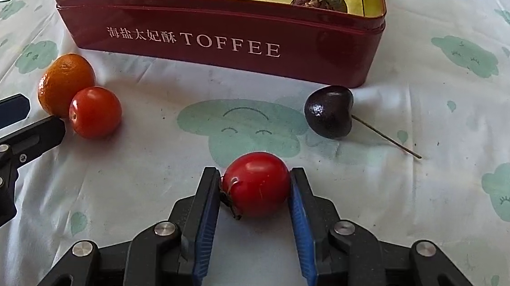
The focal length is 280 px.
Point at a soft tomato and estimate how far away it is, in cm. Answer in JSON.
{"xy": [256, 183], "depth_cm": 10.6}
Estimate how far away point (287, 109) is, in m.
0.156
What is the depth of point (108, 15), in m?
0.162
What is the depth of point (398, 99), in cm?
15.6
